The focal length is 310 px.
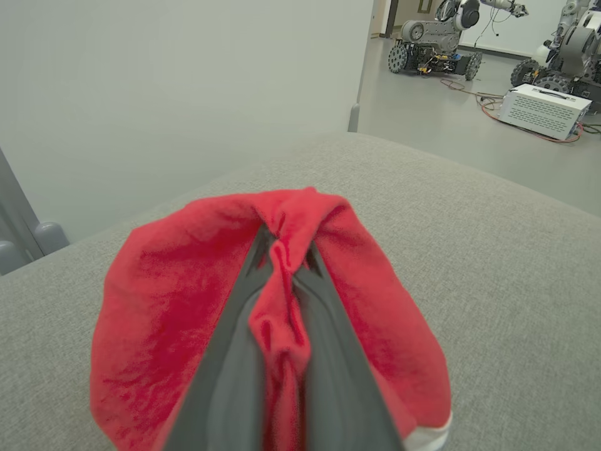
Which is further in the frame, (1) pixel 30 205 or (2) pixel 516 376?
(1) pixel 30 205

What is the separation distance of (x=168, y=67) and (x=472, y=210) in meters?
0.524

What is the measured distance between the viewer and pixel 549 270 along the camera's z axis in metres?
0.304

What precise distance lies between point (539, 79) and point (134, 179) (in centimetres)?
271.6

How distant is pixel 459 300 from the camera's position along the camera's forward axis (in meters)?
0.262

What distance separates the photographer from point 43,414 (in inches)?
6.14

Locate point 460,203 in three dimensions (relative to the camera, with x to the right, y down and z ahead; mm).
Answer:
(192, -27, 386)

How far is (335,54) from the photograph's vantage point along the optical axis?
83.4 cm

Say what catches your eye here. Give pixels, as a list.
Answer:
- garment (152, 313)

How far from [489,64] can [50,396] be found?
164.56 inches

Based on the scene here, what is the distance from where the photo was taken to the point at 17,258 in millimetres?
449

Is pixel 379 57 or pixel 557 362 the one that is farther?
pixel 379 57

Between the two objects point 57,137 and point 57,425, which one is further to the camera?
point 57,137

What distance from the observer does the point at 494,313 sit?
0.256m

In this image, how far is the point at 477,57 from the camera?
2705 mm

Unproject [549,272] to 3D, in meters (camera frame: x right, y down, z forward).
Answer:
(0.232, 0.044, 0.302)

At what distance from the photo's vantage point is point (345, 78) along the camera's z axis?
91.7 cm

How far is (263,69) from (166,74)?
0.237 m
